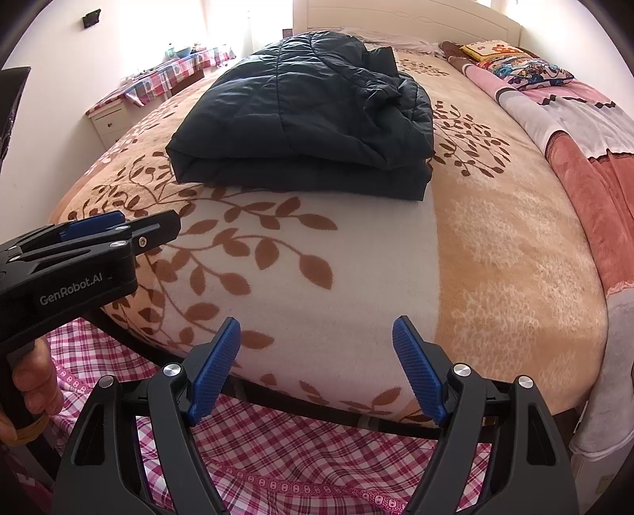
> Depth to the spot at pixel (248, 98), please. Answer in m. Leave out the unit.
0.192
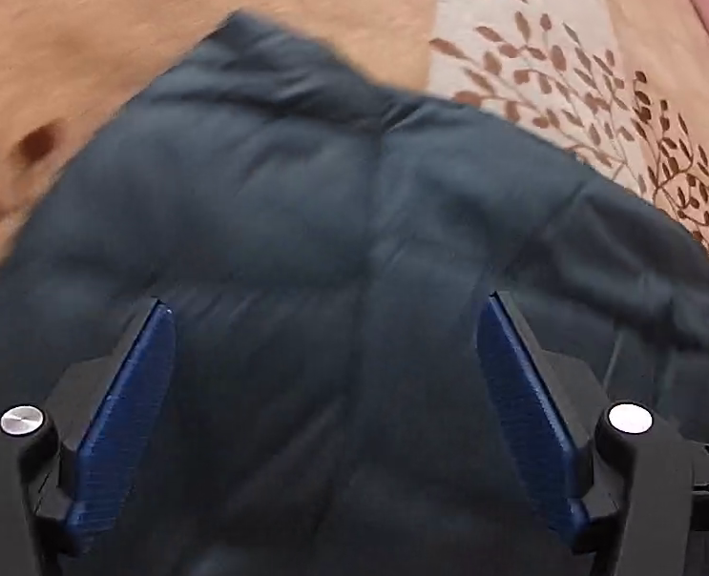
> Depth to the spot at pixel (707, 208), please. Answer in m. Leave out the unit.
0.551
